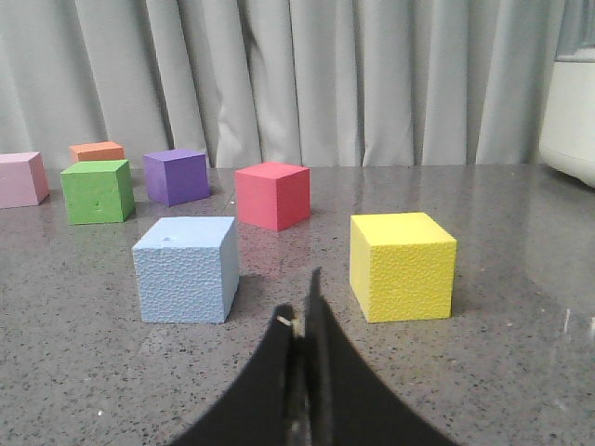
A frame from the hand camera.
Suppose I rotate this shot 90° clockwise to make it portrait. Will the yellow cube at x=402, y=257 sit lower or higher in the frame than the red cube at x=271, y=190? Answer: Lower.
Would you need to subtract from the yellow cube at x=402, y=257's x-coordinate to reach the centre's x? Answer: Yes.
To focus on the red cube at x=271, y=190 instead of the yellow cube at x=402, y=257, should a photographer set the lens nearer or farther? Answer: Farther.
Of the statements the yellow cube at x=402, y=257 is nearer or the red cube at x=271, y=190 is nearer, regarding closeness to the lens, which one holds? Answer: The yellow cube is nearer.
